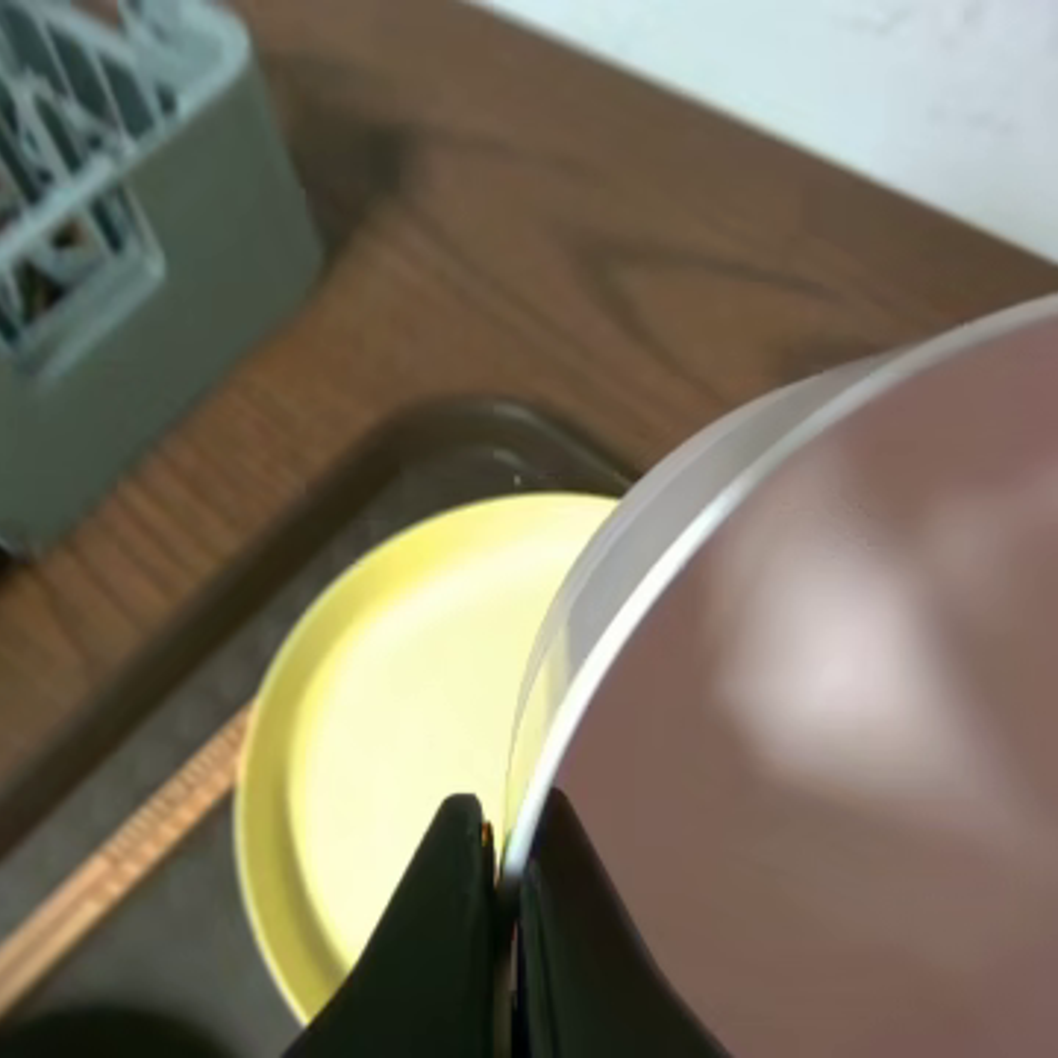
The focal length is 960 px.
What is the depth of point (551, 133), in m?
0.423
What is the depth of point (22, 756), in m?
0.302
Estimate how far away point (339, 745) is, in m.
0.291
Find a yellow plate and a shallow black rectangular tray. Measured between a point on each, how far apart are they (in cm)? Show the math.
Yellow plate: pixel (386, 703), depth: about 29.7 cm
Shallow black rectangular tray: pixel (171, 965), depth: about 27.2 cm
Gap across the image: about 9.2 cm
Depth gap = 29.7 - 27.2 = 2.5 cm
Distance = sqrt(gap across the image^2 + depth gap^2) = sqrt(9.2^2 + 2.5^2) = 9.5 cm
